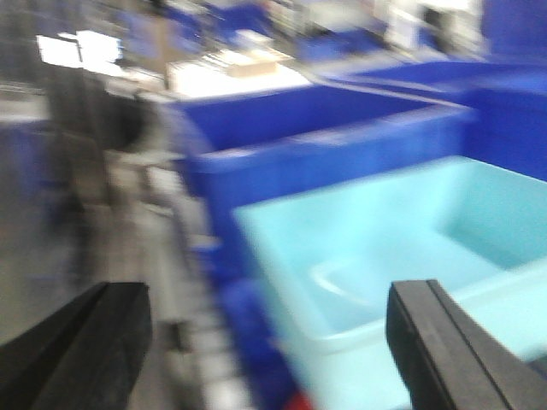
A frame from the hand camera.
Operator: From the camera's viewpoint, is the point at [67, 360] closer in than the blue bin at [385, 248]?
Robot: yes
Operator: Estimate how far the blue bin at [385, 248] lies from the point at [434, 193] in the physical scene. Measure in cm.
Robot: Around 9.7 cm, point to point.
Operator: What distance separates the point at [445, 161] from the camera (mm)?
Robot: Roughly 578 mm from the viewpoint.
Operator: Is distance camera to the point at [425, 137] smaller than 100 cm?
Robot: yes
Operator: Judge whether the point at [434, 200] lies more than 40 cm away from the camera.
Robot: yes
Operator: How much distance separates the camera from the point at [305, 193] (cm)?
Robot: Estimated at 51.0 cm.
